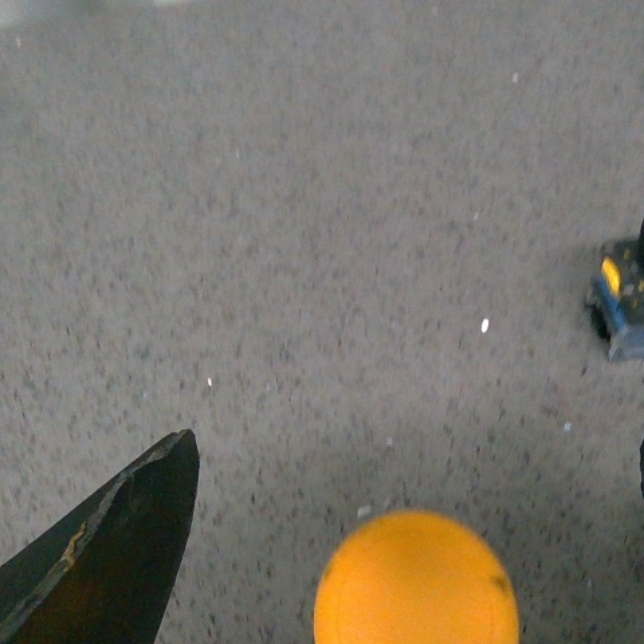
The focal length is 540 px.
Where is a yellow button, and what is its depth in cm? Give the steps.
Location: (412, 580)
Endpoints: (322, 577), (507, 577)
Apparent size = 507 - 322 = 185 px
Physical size ≈ 3.5 cm
Distance = focal length · physical size / apparent size = 540 · 3.5 / 185 = 10.2 cm
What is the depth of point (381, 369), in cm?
20.9
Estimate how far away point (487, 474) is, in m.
0.183
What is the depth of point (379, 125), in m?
0.291
